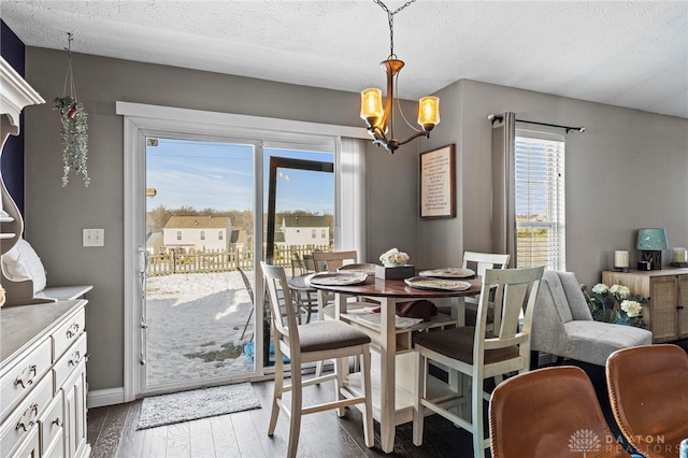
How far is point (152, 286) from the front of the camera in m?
2.97

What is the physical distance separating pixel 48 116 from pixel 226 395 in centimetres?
230

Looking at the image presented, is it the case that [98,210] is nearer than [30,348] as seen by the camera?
No

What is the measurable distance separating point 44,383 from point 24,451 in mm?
243

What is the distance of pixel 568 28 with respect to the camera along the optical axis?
248cm

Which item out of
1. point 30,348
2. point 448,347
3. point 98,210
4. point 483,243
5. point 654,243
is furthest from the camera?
point 654,243

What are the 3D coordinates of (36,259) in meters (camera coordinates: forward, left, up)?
(2.36, 1.88, -0.19)

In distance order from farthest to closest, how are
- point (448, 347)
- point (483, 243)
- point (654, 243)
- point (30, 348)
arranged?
1. point (654, 243)
2. point (483, 243)
3. point (448, 347)
4. point (30, 348)

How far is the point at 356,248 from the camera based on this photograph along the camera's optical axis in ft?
11.2

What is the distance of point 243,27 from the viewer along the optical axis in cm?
239

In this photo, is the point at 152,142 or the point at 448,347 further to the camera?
the point at 152,142

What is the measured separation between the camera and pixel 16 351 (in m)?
1.17

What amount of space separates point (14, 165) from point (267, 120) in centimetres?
168

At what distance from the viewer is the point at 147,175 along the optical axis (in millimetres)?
2932

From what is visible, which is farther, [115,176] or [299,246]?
[299,246]

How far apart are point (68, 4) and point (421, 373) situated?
2890mm

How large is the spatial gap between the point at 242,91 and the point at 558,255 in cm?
327

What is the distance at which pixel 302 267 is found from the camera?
340cm

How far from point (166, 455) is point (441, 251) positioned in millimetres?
2511

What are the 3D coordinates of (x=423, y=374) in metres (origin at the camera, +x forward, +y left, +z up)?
(2.31, -0.47, -0.87)

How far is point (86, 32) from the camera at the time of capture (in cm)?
244

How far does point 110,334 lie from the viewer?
2.76 meters

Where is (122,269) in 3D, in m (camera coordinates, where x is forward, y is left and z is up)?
(2.79, 1.60, -0.29)
